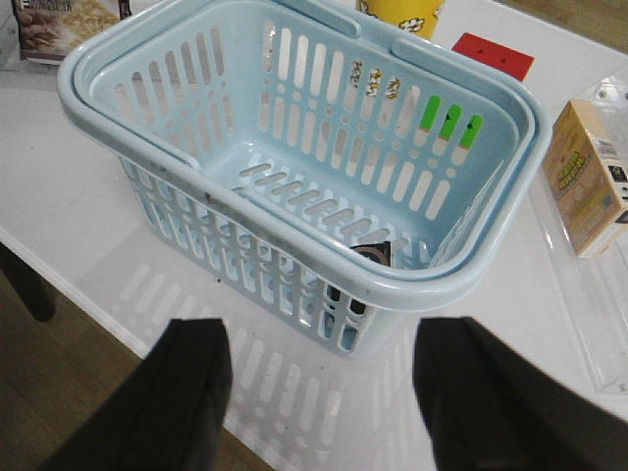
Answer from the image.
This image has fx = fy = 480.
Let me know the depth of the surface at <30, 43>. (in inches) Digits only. 23.1
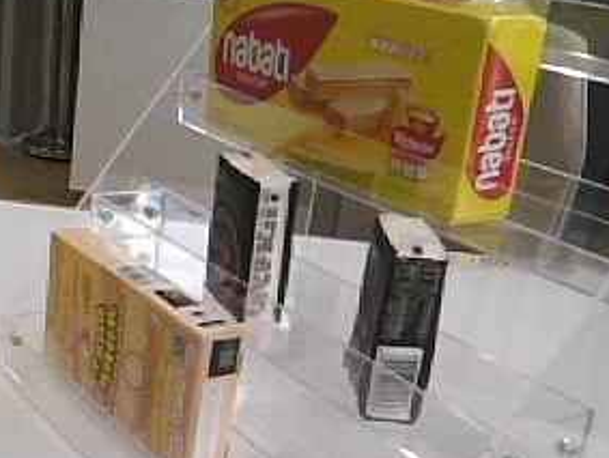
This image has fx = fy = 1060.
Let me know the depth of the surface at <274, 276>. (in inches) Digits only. 20.2
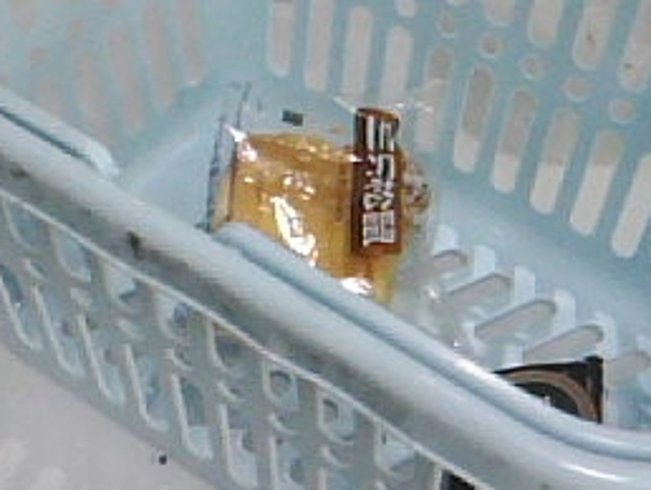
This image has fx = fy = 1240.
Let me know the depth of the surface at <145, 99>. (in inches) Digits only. 20.3
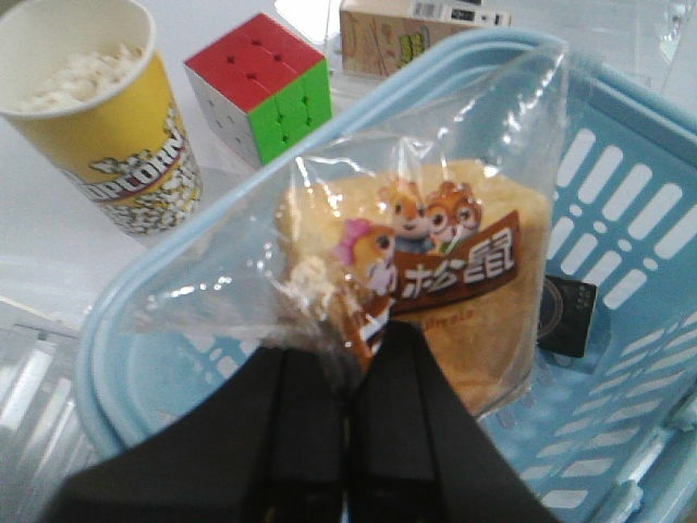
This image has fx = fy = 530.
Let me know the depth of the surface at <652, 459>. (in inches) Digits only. 8.4
